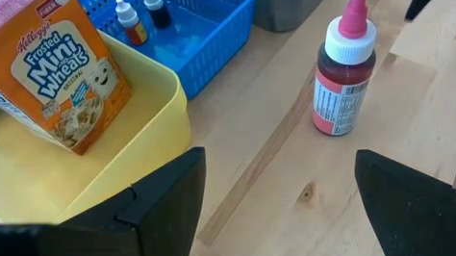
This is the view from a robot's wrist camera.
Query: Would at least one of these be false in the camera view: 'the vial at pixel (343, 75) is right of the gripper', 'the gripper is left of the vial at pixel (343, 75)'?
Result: no
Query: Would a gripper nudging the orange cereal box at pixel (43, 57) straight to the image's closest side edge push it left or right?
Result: left
